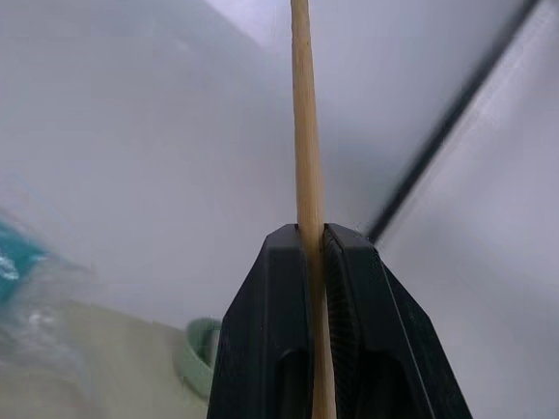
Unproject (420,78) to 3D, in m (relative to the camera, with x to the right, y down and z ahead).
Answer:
(0.304, -0.283, 0.819)

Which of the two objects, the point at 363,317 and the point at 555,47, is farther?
the point at 555,47

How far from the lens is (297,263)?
0.239 feet

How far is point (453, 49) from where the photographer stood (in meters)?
0.819

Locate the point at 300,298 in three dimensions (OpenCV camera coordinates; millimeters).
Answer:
(4, 15, 65)

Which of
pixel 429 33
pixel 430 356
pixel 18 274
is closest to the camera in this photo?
pixel 430 356

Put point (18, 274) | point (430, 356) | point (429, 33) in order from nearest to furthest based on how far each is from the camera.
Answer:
point (430, 356)
point (18, 274)
point (429, 33)

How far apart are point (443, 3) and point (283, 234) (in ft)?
2.929

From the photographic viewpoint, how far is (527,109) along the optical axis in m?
0.829

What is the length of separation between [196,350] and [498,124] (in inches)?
30.62

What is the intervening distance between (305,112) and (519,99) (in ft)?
2.997

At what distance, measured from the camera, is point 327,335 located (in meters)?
0.088

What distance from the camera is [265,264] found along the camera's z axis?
0.074 m

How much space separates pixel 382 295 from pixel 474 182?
2.977 ft

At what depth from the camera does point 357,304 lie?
0.065 metres

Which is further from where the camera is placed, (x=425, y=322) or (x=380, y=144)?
(x=380, y=144)

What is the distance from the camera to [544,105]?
0.825 meters

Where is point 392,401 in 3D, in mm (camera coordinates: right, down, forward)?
(18, 31, 61)

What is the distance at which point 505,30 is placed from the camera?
0.830m

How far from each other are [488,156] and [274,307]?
92.5 cm

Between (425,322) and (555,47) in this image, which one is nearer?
(425,322)

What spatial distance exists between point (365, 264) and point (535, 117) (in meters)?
0.956

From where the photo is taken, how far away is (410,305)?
6.8 centimetres
